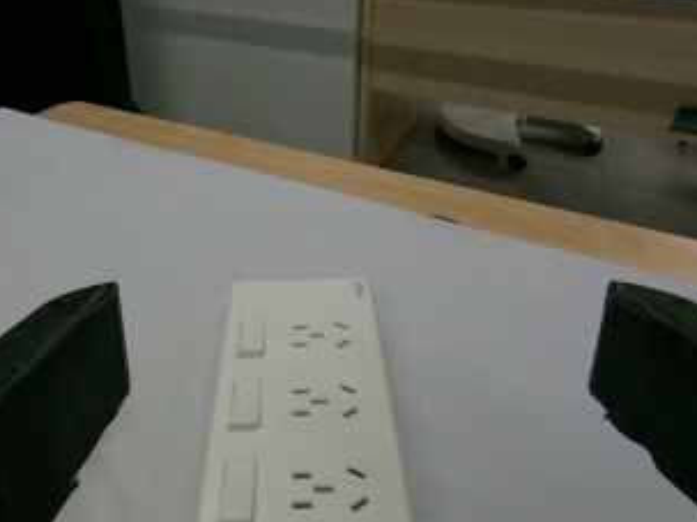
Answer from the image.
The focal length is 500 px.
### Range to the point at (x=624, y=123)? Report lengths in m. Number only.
1.314

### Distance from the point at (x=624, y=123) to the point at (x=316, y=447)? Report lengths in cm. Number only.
137.4

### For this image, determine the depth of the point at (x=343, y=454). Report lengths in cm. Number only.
21.7

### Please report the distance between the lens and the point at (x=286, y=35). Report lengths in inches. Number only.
58.2

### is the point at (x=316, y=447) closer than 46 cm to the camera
yes

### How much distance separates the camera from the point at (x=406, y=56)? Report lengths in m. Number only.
1.419

